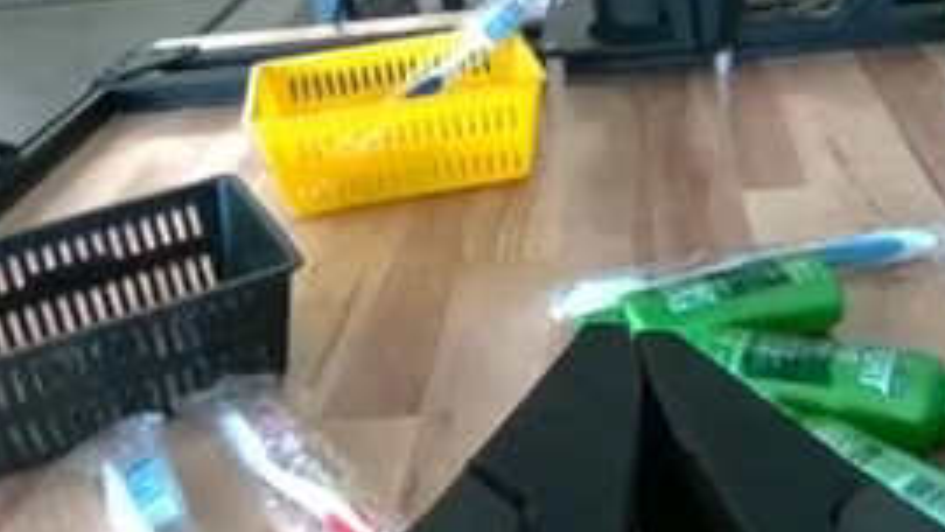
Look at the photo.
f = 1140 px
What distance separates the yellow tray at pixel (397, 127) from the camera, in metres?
0.571 m
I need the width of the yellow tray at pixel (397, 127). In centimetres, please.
14.5 cm
